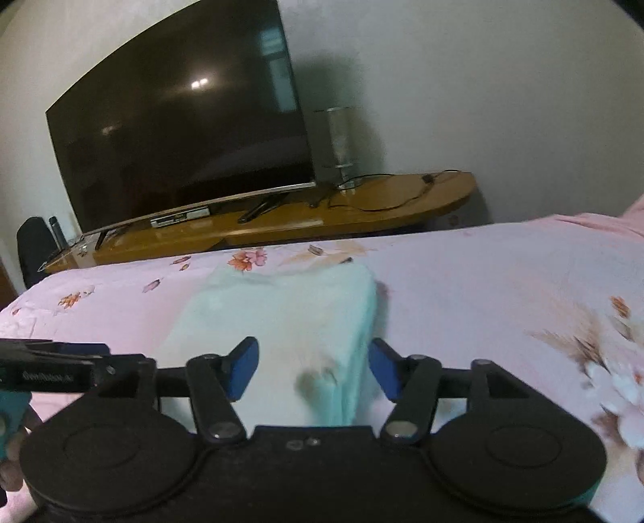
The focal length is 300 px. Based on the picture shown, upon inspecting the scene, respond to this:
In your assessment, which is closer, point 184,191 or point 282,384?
point 282,384

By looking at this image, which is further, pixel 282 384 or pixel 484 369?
pixel 282 384

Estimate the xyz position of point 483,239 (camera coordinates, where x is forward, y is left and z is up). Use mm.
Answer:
(356, -225, 47)

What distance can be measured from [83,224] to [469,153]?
164.3 centimetres

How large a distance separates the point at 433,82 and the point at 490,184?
0.414 meters

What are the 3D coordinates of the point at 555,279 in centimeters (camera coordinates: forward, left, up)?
(24.5, -25.6, -0.6)

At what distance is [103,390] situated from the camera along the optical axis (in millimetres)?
65

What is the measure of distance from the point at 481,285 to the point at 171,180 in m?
0.970

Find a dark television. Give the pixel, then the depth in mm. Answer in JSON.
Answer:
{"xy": [181, 133], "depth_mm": 814}

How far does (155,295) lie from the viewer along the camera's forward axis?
0.385 meters

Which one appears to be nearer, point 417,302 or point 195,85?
point 417,302

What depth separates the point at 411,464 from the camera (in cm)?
4.7

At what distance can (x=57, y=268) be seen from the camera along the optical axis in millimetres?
1078

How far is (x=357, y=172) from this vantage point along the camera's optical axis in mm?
1014

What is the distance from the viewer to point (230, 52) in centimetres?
65.3

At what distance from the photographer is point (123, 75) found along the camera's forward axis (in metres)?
0.710

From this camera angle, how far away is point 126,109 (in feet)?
2.566

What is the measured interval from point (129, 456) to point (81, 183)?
1416 millimetres

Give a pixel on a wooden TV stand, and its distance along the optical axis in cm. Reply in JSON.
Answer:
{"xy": [281, 229], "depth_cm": 74.5}

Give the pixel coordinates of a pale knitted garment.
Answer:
(290, 322)
